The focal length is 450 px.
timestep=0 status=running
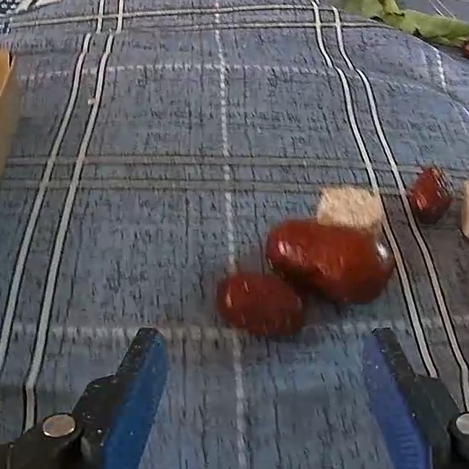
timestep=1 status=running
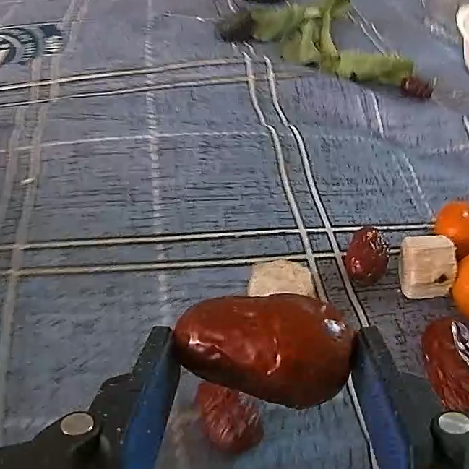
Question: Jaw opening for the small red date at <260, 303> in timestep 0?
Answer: About 2.9 cm across.

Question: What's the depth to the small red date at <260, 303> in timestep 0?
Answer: Depth: 14.3 cm.

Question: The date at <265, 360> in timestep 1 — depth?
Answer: Maybe 10.3 cm.

